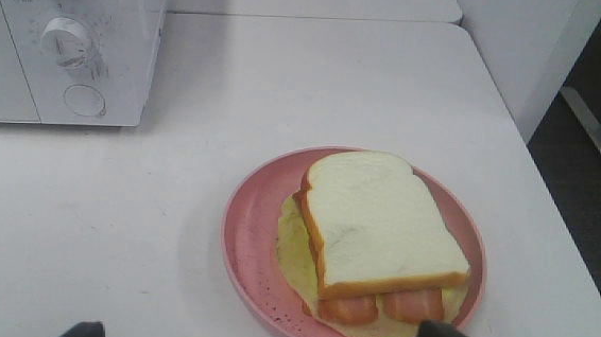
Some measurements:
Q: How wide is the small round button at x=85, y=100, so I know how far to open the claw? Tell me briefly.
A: Something like 1.4 in.
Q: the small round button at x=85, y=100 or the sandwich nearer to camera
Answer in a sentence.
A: That's the sandwich.
